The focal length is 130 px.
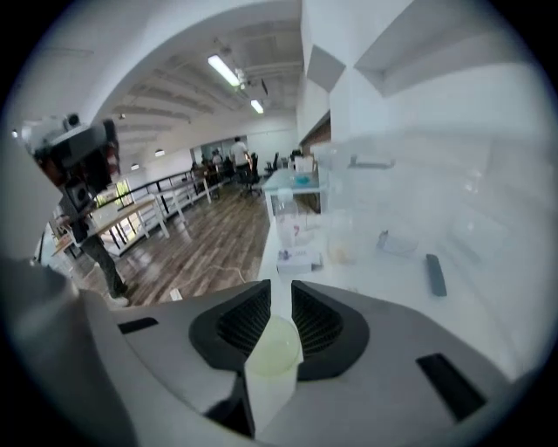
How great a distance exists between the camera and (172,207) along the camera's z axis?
2918mm

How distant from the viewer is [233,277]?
124.3cm

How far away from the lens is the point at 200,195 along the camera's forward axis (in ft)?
12.186

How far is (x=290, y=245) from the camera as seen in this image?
0.376 meters

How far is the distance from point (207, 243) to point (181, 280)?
2.230 feet

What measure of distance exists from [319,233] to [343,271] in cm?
19.3

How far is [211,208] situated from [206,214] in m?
0.314

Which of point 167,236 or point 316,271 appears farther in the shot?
point 167,236

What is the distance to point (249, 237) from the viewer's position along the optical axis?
184.7cm

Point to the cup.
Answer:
[275,347]

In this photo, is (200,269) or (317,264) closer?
(317,264)

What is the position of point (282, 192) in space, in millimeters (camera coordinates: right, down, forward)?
(5, -71, 334)

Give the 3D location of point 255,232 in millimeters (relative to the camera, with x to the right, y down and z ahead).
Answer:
(-389, 189, 1934)

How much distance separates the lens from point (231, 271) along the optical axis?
1.306 m

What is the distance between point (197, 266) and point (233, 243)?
55.8 cm

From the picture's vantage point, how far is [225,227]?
7.051 feet

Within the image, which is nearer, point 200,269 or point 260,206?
point 200,269

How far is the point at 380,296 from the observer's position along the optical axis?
0.710 feet
